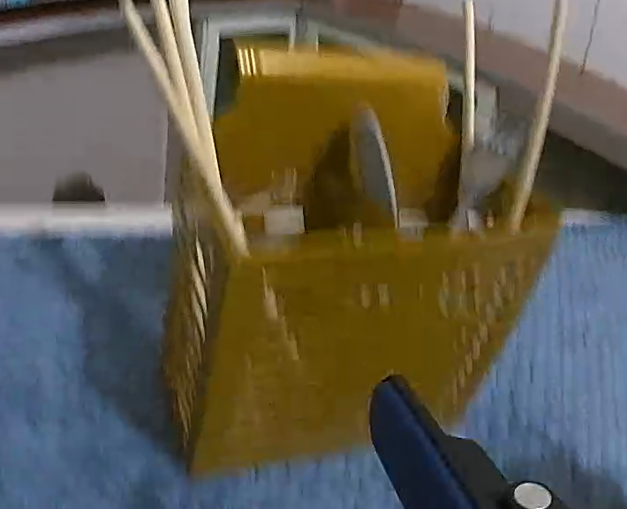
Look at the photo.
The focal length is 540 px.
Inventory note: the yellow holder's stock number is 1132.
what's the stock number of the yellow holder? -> It's 1132
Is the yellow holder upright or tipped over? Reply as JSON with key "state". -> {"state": "upright"}
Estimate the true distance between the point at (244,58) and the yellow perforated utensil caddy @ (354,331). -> 4 inches.
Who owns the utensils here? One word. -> Unknown
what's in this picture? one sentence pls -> A yellow utensil holder with chopsticks and some metal cutlery in it sits on a blue surface, with a dark gripper finger at the lower right.
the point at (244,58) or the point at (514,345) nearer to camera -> The point at (244,58).
